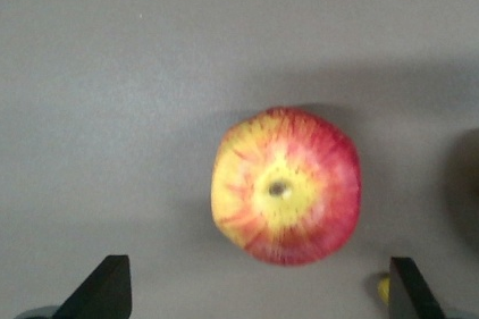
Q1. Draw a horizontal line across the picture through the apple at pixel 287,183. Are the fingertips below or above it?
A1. below

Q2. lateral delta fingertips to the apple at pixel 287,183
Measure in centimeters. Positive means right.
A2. 1.0

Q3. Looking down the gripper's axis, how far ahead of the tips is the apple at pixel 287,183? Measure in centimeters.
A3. 2.5

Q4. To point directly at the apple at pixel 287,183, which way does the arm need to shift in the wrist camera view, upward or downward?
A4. up

